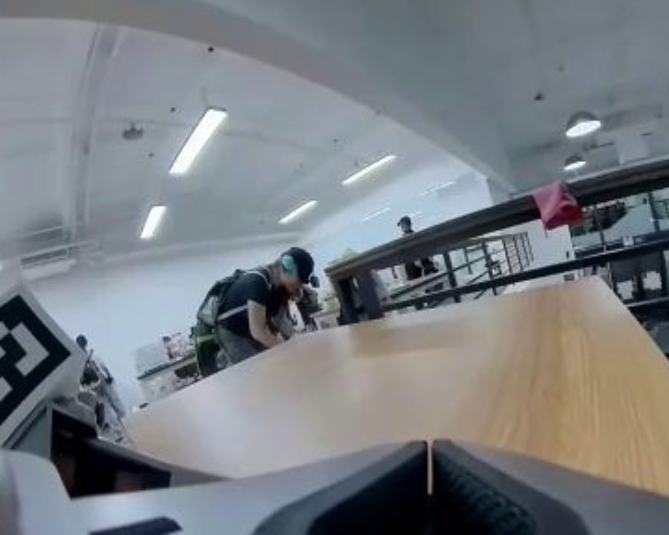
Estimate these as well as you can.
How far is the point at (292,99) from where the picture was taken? 137.0 in.
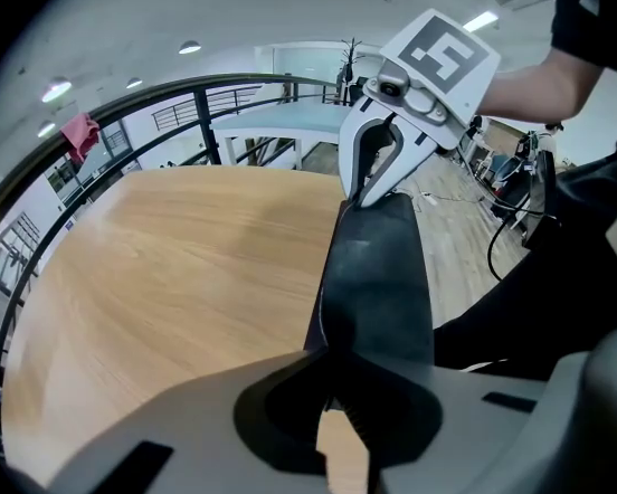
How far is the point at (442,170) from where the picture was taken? 85.4 in.
